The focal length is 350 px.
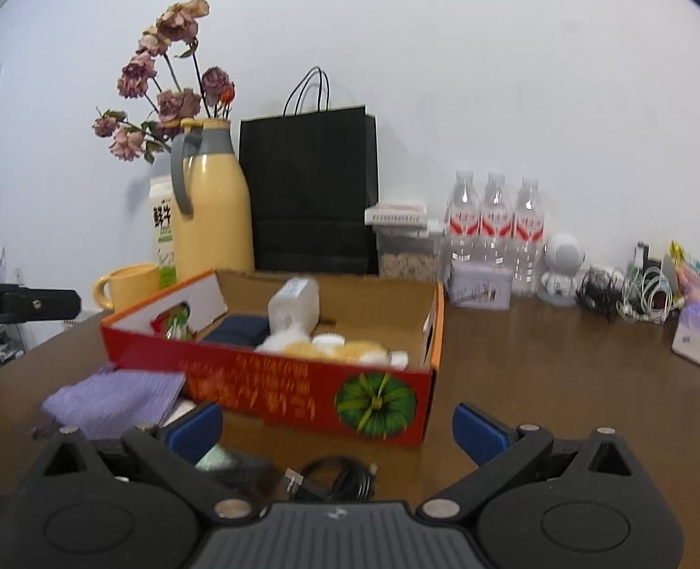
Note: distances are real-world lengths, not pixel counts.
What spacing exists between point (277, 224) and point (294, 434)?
0.448 meters

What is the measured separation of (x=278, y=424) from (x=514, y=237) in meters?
0.524

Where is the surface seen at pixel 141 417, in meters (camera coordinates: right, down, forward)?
(-0.170, 0.104, 0.237)

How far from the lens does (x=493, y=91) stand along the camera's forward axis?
57.5 centimetres

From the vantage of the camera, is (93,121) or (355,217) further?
(93,121)

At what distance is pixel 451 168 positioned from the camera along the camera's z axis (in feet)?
2.098

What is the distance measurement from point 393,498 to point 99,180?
1125mm

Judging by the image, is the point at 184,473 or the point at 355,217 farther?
the point at 355,217

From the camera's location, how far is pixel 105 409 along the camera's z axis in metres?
0.238

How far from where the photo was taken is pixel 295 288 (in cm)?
41.7

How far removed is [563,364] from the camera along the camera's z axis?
36.4 cm

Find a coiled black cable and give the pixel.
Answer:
[338,480]

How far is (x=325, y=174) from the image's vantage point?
58.8 centimetres

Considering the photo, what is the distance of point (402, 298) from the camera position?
1.456ft

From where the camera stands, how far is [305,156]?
593mm

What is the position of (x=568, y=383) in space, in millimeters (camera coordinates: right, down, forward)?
(239, 101, 322)

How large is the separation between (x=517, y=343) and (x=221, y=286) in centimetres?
42.6

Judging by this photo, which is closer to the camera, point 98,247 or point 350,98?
point 350,98
